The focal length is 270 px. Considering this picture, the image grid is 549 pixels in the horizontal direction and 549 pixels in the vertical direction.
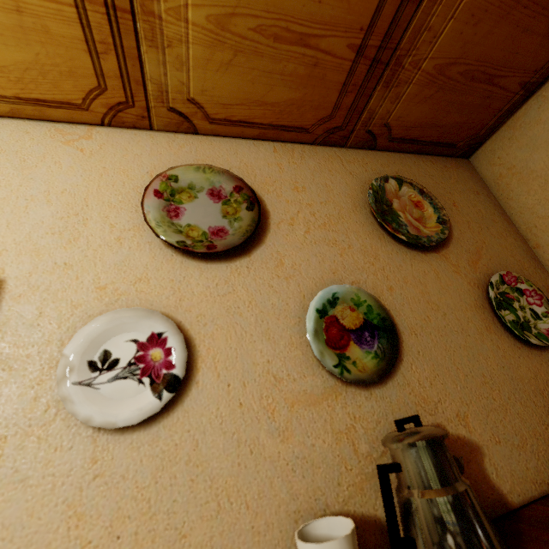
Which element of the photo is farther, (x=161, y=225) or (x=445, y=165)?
(x=445, y=165)

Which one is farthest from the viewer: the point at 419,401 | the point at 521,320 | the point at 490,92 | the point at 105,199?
the point at 490,92

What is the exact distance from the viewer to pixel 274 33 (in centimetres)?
85

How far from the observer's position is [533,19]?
37.8 inches

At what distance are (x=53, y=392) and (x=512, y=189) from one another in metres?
1.93

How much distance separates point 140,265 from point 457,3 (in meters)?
1.28

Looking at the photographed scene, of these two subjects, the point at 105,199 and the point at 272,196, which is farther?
the point at 272,196

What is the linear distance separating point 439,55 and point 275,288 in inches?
41.4

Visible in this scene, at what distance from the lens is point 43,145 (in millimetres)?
900

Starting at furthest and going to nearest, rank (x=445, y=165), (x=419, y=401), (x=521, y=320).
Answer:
1. (x=445, y=165)
2. (x=521, y=320)
3. (x=419, y=401)

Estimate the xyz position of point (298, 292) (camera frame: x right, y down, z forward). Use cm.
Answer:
(8, 6, 87)

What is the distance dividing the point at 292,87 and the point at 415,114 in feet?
1.96

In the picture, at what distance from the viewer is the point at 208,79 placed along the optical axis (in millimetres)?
931

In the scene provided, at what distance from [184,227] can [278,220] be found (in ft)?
1.07

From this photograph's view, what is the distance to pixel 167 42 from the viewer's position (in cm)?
82

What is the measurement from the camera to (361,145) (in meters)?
1.31

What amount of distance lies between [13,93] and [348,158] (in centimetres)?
123

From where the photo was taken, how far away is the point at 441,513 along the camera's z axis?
19.7 inches

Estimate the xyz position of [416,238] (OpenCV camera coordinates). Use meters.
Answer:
(0.56, -0.14, 1.07)

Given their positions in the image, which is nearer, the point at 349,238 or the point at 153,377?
the point at 153,377

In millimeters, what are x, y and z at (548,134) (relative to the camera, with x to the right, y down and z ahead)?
(1193, -611, 1195)

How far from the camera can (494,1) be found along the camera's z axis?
0.89 metres

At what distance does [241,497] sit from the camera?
1.95 ft
